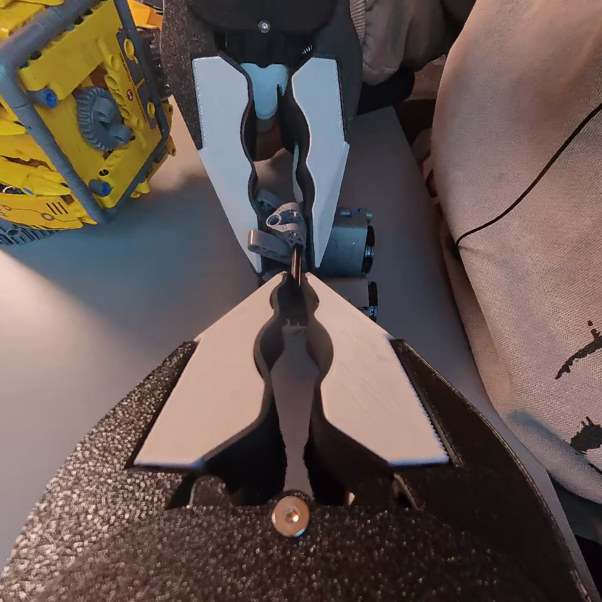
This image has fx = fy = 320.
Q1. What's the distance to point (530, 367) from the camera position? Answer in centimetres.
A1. 16 centimetres or so.

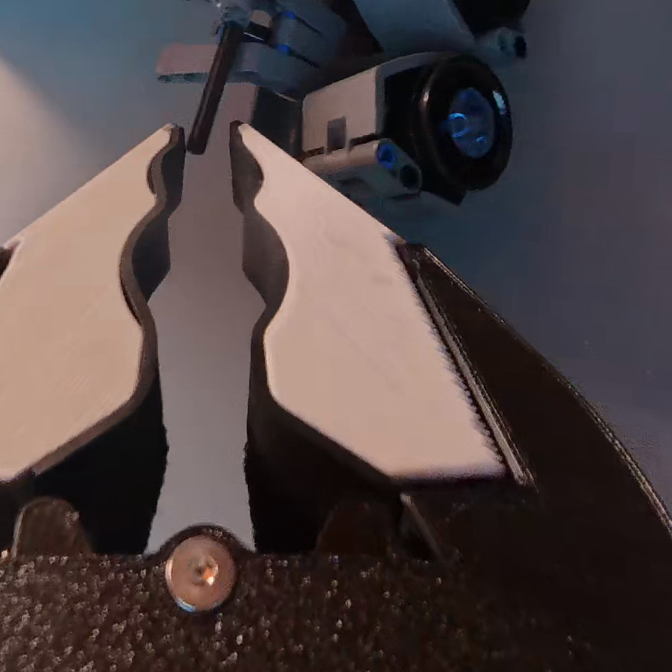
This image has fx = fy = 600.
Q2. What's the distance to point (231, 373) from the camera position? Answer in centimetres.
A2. 19 centimetres or so.

